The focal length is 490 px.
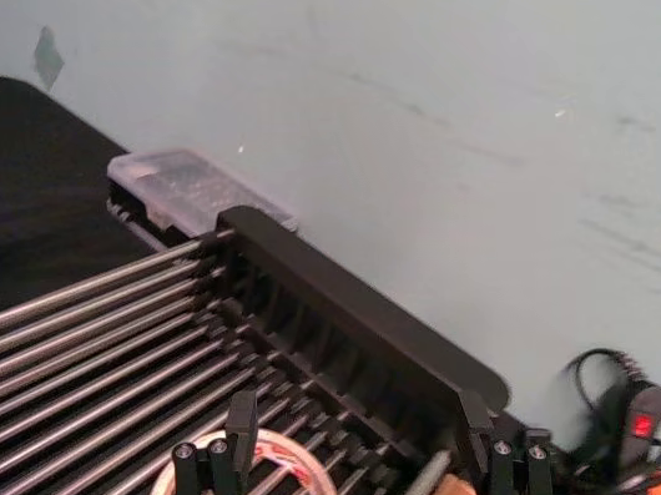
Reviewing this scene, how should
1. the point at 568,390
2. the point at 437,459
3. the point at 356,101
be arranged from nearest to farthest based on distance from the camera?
the point at 437,459
the point at 568,390
the point at 356,101

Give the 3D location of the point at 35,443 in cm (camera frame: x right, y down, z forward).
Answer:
(-15.2, 10.1, 25.1)

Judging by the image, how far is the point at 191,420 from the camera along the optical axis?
28.8 centimetres

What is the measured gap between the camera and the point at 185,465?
5.79 inches

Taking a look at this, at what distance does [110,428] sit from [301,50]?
29.3 cm

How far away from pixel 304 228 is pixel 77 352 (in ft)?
0.69

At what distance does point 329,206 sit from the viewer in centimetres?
41.0

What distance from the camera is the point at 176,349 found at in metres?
0.33

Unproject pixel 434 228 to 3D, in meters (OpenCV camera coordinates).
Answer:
(0.075, -0.013, 0.353)

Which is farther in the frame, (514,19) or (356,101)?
(356,101)

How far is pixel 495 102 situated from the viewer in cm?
30.0

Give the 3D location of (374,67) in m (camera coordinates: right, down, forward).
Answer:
(0.031, -0.126, 0.346)

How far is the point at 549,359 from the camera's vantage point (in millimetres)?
327

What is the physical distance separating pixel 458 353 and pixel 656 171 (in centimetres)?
14.4

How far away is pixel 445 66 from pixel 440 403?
0.21m

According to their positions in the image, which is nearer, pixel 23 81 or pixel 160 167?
pixel 160 167

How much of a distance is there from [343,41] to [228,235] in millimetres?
162

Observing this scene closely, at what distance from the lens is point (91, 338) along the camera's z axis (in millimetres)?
294

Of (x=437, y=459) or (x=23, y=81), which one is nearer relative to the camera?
(x=437, y=459)

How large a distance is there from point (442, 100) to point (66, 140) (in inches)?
17.41

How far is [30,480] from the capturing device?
0.774ft

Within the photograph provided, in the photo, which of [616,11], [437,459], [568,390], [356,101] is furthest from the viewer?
[356,101]

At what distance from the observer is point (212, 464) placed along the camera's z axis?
0.487 ft
